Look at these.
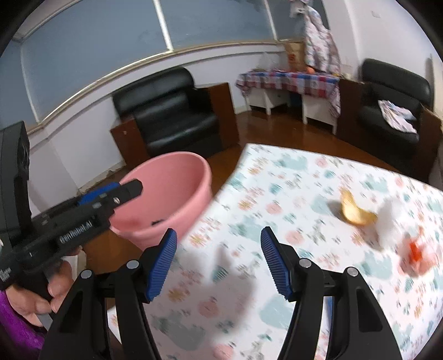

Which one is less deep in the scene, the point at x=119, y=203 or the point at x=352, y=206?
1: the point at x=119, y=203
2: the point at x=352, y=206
1

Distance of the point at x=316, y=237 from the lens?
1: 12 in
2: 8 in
2

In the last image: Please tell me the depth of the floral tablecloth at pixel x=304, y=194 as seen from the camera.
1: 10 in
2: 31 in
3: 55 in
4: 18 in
1

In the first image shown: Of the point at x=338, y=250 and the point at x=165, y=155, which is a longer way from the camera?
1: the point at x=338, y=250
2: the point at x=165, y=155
2

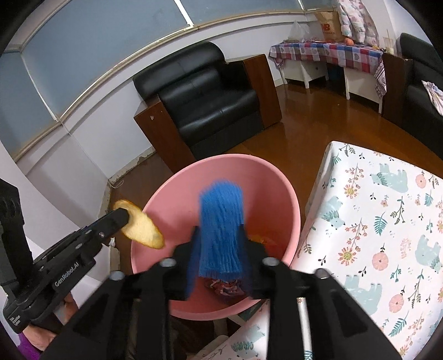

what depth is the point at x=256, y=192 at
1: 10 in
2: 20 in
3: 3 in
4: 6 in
1

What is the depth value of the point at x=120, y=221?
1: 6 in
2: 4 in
1

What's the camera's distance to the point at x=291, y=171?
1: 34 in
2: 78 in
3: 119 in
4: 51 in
1

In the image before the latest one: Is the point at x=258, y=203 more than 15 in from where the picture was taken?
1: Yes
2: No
2

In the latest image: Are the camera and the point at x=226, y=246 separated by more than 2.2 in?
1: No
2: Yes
2

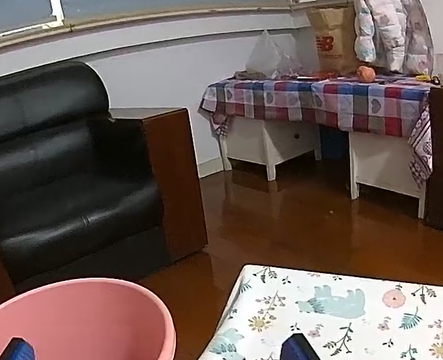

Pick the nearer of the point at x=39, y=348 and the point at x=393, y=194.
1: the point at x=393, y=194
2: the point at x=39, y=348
2

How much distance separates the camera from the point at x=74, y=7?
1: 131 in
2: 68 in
2

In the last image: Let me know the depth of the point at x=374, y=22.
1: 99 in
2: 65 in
2

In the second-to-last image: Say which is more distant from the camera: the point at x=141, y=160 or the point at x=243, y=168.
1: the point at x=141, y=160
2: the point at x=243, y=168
1

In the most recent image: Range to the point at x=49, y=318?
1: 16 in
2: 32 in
1

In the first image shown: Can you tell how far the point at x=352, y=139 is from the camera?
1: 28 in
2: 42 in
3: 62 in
2

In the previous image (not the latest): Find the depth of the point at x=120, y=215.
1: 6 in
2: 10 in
1

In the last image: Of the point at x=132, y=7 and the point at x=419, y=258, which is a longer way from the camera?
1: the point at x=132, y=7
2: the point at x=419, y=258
1

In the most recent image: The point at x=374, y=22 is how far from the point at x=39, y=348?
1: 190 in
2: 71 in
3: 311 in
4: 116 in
2

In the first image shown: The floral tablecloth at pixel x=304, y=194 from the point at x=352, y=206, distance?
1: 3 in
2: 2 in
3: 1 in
1

